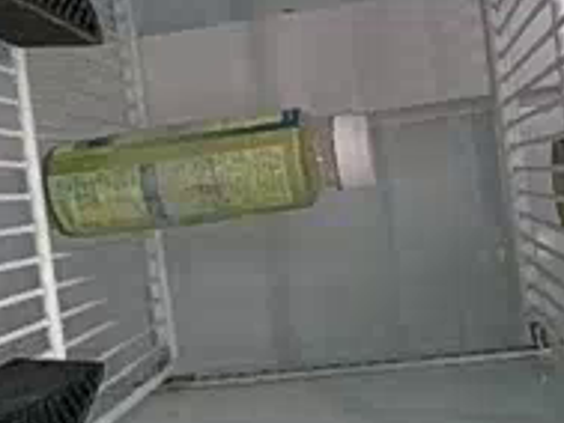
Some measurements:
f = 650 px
### distance from point x=58, y=210 to the bottle seen at x=183, y=174?
a: 0.075 meters b: 0.048 meters
a

### Please tell me the depth of the bottle seen at x=183, y=174 as seen from the camera.
a: 0.169 meters b: 0.699 meters c: 0.344 meters d: 0.083 meters
c

### Straight-line distance, point x=19, y=406 to point x=446, y=236?
a: 0.400 meters b: 0.116 meters c: 0.216 meters d: 0.740 meters
a

### Which has more distance from the camera: point x=19, y=406 or point x=332, y=421?
a: point x=332, y=421 b: point x=19, y=406
a

### Quick check: how far is point x=443, y=4 from point x=332, y=421?
a: 0.305 meters b: 0.149 meters c: 0.624 meters d: 1.275 meters
a

### At what distance from the camera does point x=443, y=4 appear?
a: 0.471 meters b: 0.239 meters
a

### How far is it from point x=240, y=314 over to point x=386, y=84?
a: 0.376 meters b: 0.217 meters
b

### camera to point x=386, y=84 longer than camera to point x=58, y=210?
a: Yes b: No
a

